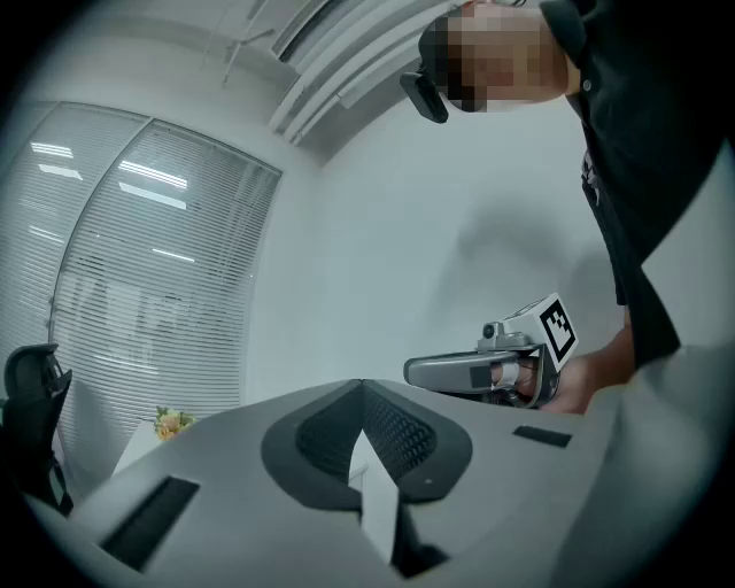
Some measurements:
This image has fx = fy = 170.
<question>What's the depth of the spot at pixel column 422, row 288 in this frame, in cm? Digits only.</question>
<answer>55.3</answer>
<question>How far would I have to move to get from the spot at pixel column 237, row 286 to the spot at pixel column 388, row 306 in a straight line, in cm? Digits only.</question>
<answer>85.3</answer>
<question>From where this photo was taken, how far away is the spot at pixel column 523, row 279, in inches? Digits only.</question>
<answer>14.2</answer>
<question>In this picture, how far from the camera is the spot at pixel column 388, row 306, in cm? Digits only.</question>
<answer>62.3</answer>
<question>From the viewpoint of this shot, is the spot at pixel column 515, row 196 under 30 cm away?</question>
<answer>Nope.</answer>
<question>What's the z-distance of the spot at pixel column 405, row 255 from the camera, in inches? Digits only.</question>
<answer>24.4</answer>
